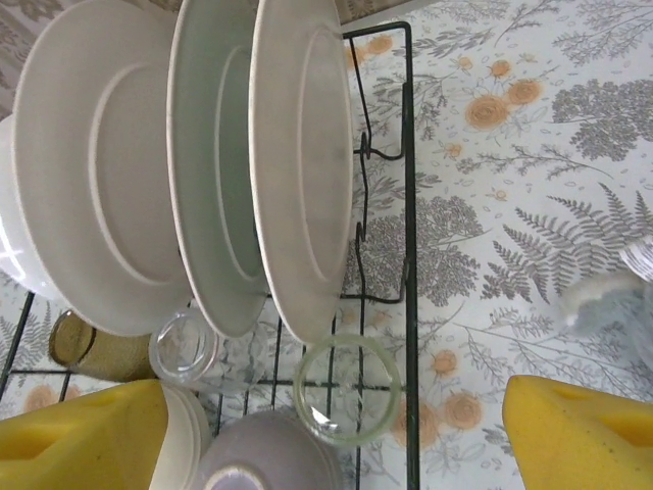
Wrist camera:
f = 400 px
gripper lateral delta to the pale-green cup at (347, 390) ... Right 0.6 inches
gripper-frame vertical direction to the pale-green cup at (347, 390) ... Down
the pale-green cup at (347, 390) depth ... 13.7 inches
